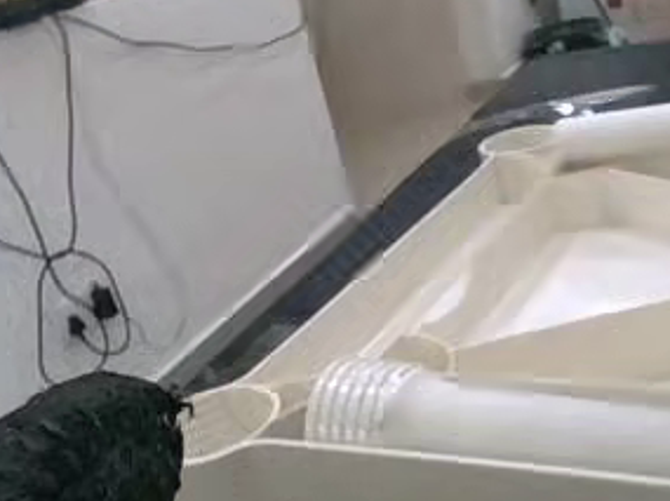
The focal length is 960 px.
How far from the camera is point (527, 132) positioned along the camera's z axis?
1.854ft

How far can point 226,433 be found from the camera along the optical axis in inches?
13.54

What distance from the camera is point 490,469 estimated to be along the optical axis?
0.912ft

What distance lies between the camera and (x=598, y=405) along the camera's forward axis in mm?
294

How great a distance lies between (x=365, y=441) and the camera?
12.20 inches

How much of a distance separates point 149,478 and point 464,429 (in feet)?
0.713

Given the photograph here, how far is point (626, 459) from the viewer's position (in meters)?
0.269

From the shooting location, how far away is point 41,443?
0.079m

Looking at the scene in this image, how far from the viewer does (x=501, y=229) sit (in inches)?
19.06

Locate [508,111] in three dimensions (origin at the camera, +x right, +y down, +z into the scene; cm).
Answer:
(14.2, -11.1, 77.1)

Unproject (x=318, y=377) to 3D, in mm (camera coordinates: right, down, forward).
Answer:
(-5, 46, 346)

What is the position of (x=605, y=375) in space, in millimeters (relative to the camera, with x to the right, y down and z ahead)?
(100, 46, 344)

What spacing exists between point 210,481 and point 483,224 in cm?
24.3

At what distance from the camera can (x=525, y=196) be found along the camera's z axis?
528 mm

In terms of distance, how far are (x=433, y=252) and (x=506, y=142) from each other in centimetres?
12.9
